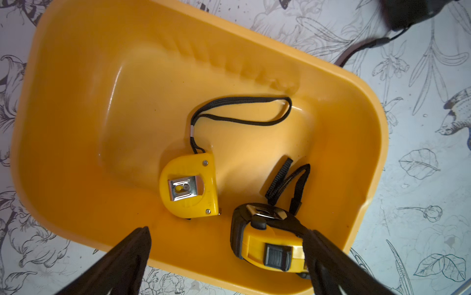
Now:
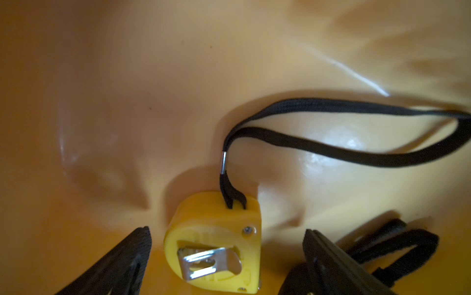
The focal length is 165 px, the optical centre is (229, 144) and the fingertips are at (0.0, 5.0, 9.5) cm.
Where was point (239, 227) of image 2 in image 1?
[200, 160]
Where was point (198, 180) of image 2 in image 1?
[179, 148]
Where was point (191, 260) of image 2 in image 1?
[175, 184]
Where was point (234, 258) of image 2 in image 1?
[200, 181]
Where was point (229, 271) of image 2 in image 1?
[198, 193]
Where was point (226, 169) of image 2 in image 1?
[193, 138]
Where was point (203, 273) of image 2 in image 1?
[182, 197]
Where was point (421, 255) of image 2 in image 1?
[305, 176]
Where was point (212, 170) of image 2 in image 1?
[186, 141]
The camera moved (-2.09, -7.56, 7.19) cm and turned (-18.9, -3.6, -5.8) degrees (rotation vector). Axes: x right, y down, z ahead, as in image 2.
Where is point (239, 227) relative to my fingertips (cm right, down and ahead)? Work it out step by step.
In image 1: (200, 160)
Lens distortion: small
With the camera's turn undone = (200, 160) rotated by (18.9, 3.6, 5.8) degrees = (211, 102)
Parallax in y = 102 - 227 = -125 px
Pixels from centre = 102 - 144 = -42 px
Depth = (focal length × move down - pixels from centre × move ahead) / parallax = (165 × (-7.56) - (-42) × 7.19) / (-125) = (-1247.4 - (-301.98)) / (-125) = -945.42 / (-125) = 7.6 cm
Right of the camera ≈ 0.5 cm
Down from the camera ≈ 3.5 cm
From the fingertips = (right, down, depth) - fingertips = (0.5, 3.5, 7.6) - (0.0, 5.0, 9.5) = (0.5, -1.5, -1.9) cm
If I closed now, would that point be between the fingertips? no
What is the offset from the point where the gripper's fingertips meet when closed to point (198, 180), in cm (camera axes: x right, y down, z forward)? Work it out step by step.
In image 1: (179, 148)
Lens distortion: small
With the camera's turn undone = (179, 148) rotated by (18.9, 3.6, 5.8) degrees = (191, 88)
Parallax in y = 88 - 180 = -92 px
Pixels from centre = 88 - 144 = -56 px
Depth = (focal length × move down - pixels from centre × move ahead) / parallax = (165 × (-7.56) - (-56) × 7.19) / (-92) = (-1247.4 - (-402.64)) / (-92) = -844.76 / (-92) = 9.2 cm
Right of the camera = (x - centre x) × depth / focal length = (198 - 229) × 9.2 / 165 = -1.7 cm
Down from the camera = (y - centre y) × depth / focal length = (180 - 144) × 9.2 / 165 = 2.0 cm
From the fingertips = (right, down, depth) - fingertips = (-1.7, 2.0, 9.2) - (0.0, 5.0, 9.5) = (-1.7, -3.0, -0.3) cm
If I closed now, would that point be between the fingertips? no
